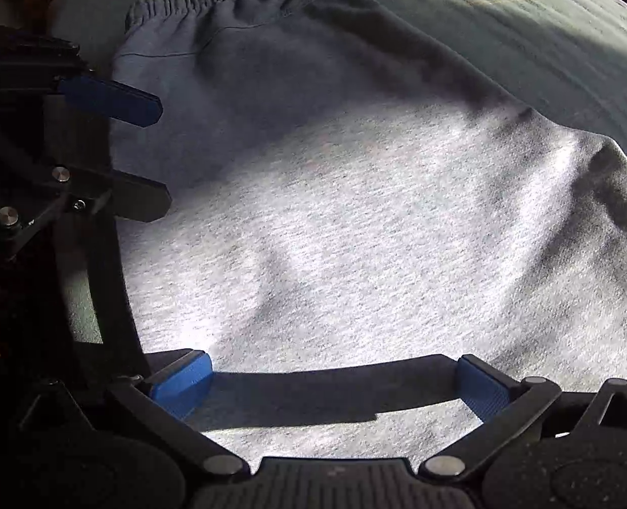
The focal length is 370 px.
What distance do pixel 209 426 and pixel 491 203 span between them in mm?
165

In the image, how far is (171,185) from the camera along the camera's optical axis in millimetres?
189

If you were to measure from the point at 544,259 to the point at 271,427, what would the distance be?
0.477 feet

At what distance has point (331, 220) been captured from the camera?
17.5cm

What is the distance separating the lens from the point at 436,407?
0.441 feet

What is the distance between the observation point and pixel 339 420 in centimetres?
13.6

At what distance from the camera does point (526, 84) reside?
0.711 feet

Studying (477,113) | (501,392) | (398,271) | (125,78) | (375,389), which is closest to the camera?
(501,392)

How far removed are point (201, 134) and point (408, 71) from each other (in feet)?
0.435

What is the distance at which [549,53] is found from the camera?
9.34 inches

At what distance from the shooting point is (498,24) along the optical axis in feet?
0.848

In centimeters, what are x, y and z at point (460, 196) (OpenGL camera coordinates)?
(7.3, 2.9, -17.6)

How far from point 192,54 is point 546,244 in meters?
0.266

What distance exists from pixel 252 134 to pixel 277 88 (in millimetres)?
41

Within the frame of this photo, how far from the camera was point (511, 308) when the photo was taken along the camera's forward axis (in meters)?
0.149

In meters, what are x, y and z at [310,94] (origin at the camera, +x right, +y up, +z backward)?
(-0.003, 0.097, -0.214)

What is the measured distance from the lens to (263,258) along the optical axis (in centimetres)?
16.8

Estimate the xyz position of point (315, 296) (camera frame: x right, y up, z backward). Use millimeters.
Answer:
(1, -18, -159)

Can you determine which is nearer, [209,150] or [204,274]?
[204,274]

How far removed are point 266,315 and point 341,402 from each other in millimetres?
47

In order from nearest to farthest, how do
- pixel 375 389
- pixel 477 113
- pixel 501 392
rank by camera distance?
1. pixel 501 392
2. pixel 375 389
3. pixel 477 113

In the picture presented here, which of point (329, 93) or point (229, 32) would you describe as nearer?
point (329, 93)

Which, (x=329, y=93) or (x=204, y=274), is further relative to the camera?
(x=329, y=93)
